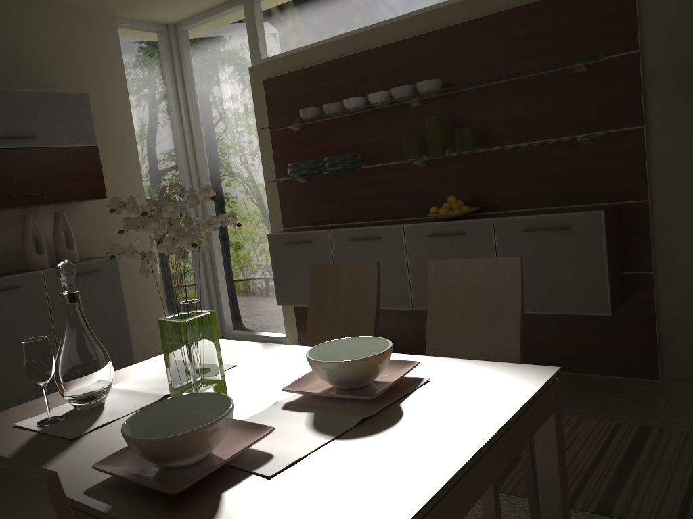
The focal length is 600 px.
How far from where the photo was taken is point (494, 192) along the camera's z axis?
151 inches

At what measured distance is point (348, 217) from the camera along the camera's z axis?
4.57 meters

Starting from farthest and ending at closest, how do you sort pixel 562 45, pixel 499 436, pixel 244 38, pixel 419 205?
1. pixel 244 38
2. pixel 419 205
3. pixel 562 45
4. pixel 499 436

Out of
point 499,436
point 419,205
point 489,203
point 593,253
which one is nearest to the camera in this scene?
point 499,436

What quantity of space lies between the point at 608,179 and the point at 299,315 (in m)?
2.66

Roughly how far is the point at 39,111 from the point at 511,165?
3.20 m

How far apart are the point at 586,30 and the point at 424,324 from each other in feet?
7.06

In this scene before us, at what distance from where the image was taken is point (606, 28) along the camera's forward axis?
3.30 metres

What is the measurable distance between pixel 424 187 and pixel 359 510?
330 centimetres

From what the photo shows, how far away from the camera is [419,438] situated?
4.11ft

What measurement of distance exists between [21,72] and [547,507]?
4511 millimetres

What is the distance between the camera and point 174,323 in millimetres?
1569

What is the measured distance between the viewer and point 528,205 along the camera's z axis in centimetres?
373

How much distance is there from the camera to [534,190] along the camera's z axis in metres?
3.69

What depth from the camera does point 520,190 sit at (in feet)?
12.3

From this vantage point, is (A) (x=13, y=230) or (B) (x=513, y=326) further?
(A) (x=13, y=230)

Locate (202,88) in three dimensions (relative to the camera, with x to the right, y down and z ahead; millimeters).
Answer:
(-1325, -1567, 5505)

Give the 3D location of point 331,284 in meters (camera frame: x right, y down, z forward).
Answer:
(-0.06, 0.10, 2.52)

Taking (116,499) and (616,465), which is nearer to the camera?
(116,499)

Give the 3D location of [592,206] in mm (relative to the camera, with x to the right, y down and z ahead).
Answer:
(1419, -306, 3462)

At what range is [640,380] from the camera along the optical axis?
3491 mm

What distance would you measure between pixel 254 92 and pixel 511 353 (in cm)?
365

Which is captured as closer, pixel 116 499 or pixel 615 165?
pixel 116 499
